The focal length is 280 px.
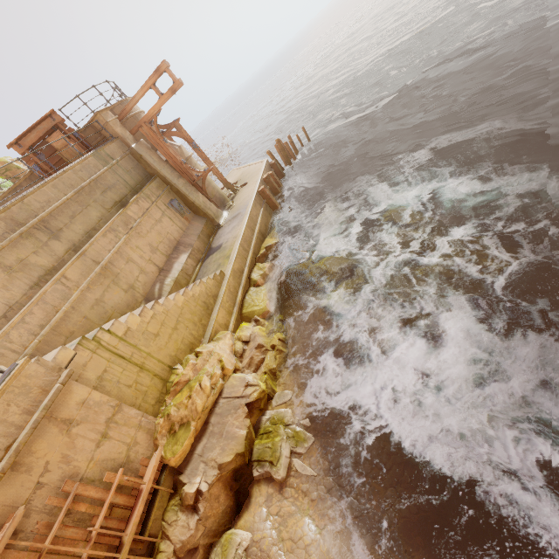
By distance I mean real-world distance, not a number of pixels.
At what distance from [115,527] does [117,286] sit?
684 cm

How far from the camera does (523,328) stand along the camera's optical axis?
556 cm

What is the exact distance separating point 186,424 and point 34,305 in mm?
5280

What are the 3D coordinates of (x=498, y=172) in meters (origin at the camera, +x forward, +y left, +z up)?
(8.80, -6.89, 3.37)

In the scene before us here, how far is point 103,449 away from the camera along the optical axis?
17.3ft

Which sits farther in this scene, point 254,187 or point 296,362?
point 254,187

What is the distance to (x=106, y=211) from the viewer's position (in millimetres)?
10672

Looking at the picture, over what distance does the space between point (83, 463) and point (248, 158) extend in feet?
119

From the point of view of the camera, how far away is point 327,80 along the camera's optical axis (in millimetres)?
37688

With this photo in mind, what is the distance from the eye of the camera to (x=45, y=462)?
15.0 feet

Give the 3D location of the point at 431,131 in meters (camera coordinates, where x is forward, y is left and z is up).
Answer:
(13.18, -7.15, 6.98)

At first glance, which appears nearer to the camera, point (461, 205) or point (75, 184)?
point (461, 205)

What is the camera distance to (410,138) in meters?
14.0

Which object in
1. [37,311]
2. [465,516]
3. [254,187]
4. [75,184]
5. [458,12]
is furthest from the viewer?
[458,12]

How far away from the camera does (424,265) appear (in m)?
7.70

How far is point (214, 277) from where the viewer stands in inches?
391

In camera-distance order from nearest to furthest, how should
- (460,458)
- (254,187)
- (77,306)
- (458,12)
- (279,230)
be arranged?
(460,458)
(77,306)
(279,230)
(254,187)
(458,12)

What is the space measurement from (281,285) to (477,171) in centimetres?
793

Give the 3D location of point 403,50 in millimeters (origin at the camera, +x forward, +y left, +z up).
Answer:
(25156, -11124, 20636)

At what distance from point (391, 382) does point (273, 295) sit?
5.49 metres

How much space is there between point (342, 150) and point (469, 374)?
1638cm

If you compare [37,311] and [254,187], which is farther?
[254,187]

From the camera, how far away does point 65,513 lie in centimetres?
442
